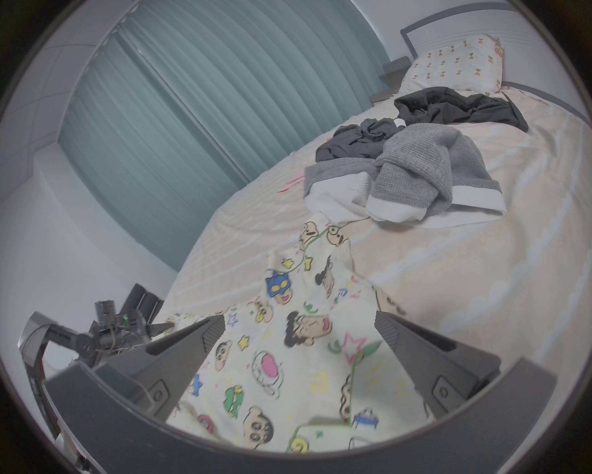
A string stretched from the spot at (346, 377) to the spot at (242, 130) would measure 1481 millimetres.
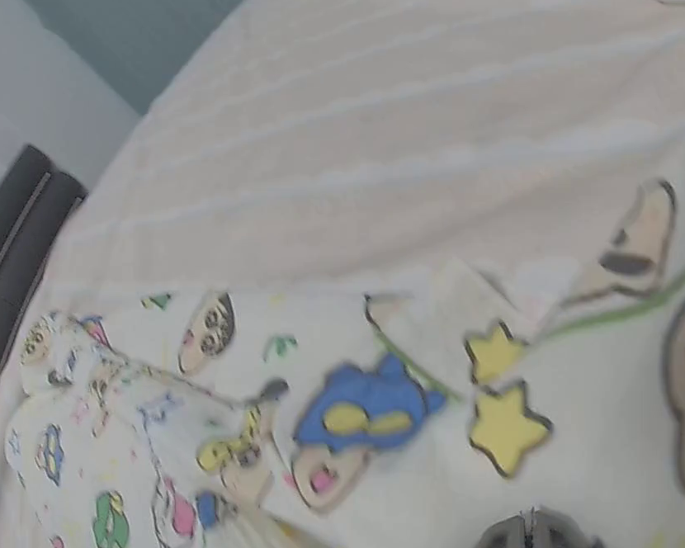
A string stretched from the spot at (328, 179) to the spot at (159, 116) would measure 565 millimetres.
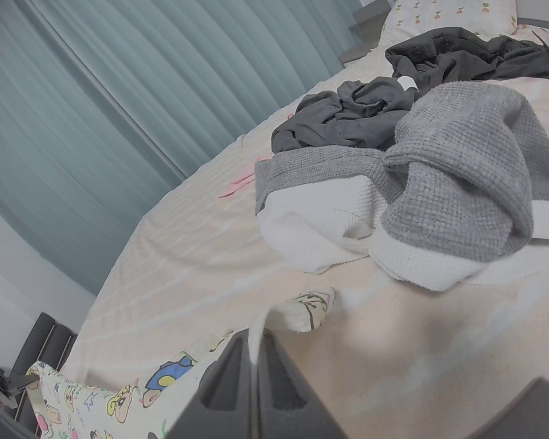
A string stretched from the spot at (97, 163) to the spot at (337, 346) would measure 1656 millimetres.
